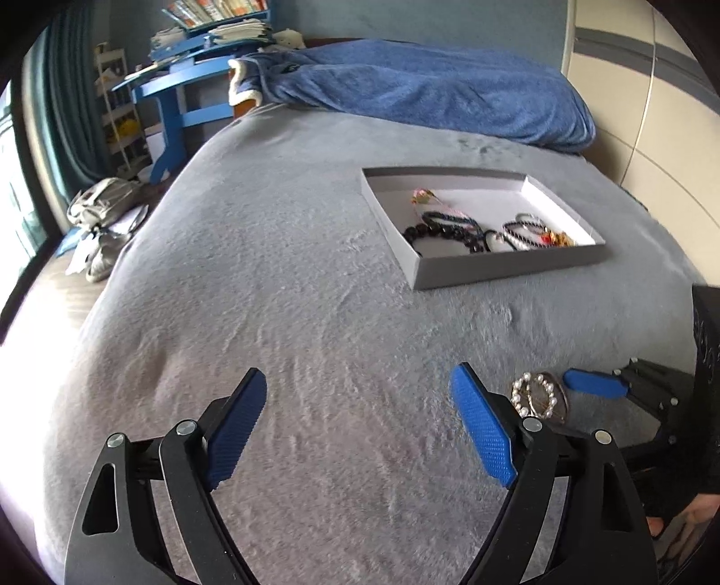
Q: Tell me which of the clip at pixel column 537, row 396 and the point at column 382, row 124 sits nearer to the lens.
A) the point at column 382, row 124
B) the clip at pixel column 537, row 396
A: B
Q: the point at column 334, row 496 vs the point at column 542, row 144, which is further away
A) the point at column 334, row 496
B) the point at column 542, row 144
A: B
Q: Straight-line distance, the point at column 197, row 120 to the clip at pixel column 537, row 396?
A) 195.0 centimetres
B) 90.2 centimetres
A: A
Q: Checking: how far is the point at column 185, row 245 from my camera right now?
A) 78.2 centimetres
B) 44.3 centimetres
C) 25.1 centimetres
D) 14.2 centimetres
A: C
Q: Let me know the depth of the point at column 581, row 204.
A) 42.0 centimetres
B) 65.9 centimetres
A: A
Q: Tell me the distance from the viewpoint to the point at column 197, row 120.
A) 58.4 centimetres
B) 123.6 centimetres
C) 27.6 centimetres
A: B
Q: What's the distance from my viewpoint to the point at column 406, row 189?
A) 19.2 centimetres
B) 35.3 centimetres
C) 65.1 centimetres
A: B
